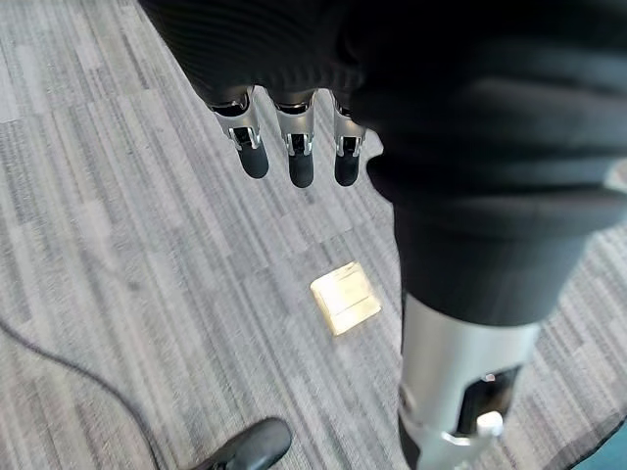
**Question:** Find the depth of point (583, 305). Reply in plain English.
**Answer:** The distance from the camera to point (583, 305) is 726 mm.

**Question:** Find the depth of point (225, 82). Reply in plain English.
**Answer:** The distance from the camera to point (225, 82) is 85 mm.

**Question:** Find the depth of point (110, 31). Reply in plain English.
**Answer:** The distance from the camera to point (110, 31) is 706 mm.

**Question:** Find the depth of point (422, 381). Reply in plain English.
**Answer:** The distance from the camera to point (422, 381) is 73 mm.

